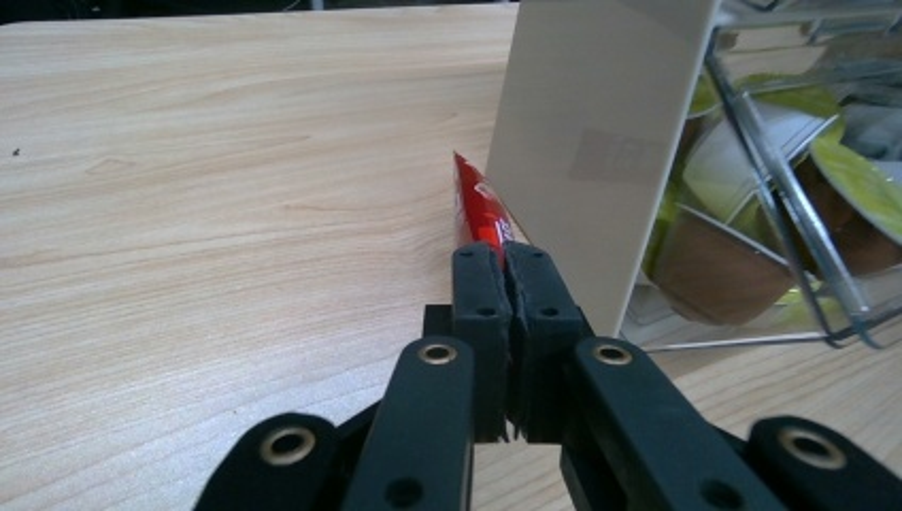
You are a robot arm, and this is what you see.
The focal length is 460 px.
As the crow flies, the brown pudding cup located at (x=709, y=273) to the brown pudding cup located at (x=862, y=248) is 43 millimeters.
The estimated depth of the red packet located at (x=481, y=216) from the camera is 152 millimeters.
